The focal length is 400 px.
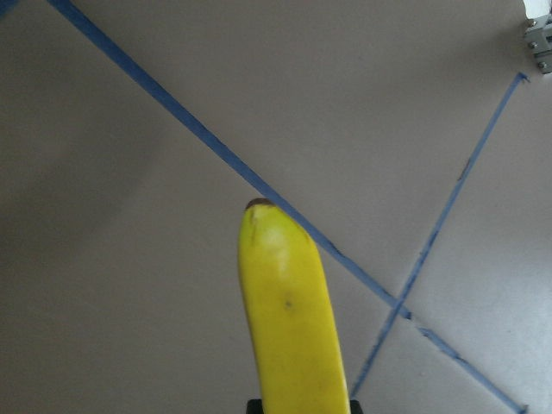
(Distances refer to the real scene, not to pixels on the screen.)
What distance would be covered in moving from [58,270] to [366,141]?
278 millimetres

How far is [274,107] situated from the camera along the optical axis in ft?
1.09

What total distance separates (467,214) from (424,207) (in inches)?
2.86

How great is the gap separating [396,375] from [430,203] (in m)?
0.19

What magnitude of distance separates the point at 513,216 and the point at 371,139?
0.848ft

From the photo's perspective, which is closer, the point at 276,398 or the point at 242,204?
the point at 276,398

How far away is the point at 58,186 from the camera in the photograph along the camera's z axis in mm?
258

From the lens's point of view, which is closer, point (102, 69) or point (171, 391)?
point (102, 69)

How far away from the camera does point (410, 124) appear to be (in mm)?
410

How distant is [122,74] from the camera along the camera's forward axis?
272 millimetres

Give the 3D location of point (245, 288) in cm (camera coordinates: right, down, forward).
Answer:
(-1.2, 3.1, 15.5)

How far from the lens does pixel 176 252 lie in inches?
11.74

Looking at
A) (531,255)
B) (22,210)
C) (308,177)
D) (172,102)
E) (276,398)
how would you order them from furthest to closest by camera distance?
(531,255) > (308,177) > (172,102) > (22,210) > (276,398)

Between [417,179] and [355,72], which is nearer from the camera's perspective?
[355,72]

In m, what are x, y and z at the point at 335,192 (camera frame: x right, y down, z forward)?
(0.054, -0.015, 0.368)

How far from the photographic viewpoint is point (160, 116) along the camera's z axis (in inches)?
11.29

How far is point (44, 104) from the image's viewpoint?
0.25m

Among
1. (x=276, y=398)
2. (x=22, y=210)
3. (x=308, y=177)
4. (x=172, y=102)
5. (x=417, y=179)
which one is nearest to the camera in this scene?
(x=276, y=398)

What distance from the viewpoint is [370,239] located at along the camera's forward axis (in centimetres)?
39.2

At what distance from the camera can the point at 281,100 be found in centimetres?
33.4

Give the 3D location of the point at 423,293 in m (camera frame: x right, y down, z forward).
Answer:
(0.160, 0.091, 0.435)

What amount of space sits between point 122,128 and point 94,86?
0.101ft

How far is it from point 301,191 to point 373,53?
6.01 inches
